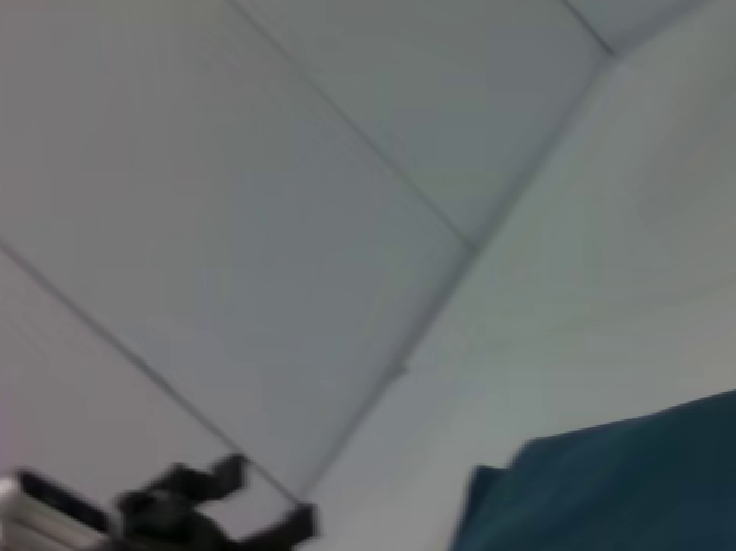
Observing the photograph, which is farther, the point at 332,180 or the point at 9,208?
the point at 332,180

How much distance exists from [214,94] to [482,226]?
0.380m

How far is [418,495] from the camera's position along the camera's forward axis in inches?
30.14

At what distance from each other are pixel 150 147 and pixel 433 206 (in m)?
0.360

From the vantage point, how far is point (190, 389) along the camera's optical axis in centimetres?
97.4

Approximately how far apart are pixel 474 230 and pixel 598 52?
36.9 cm

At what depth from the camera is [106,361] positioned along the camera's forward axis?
944mm

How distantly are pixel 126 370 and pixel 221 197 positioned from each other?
0.219m

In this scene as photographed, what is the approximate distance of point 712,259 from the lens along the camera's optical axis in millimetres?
656

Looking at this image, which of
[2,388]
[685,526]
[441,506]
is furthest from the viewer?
[2,388]

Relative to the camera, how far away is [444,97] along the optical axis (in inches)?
47.32

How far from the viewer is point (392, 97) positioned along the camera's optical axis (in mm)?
1167

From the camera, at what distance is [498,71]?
1249mm

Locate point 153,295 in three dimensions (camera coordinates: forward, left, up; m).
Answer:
(0.978, 0.225, -0.021)

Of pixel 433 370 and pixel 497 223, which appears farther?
pixel 497 223

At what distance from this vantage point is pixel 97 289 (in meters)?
0.955

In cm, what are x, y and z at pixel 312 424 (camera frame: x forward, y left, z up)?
(102.5, 6.1, -16.5)

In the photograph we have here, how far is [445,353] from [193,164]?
0.351 m

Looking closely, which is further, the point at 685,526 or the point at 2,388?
the point at 2,388

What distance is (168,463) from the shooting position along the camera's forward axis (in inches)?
37.39

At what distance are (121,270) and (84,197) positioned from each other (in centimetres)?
8.5

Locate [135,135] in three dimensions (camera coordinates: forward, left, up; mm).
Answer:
(1004, 252, 152)

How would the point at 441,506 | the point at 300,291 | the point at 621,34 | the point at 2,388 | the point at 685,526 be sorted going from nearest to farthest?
the point at 685,526, the point at 441,506, the point at 2,388, the point at 300,291, the point at 621,34
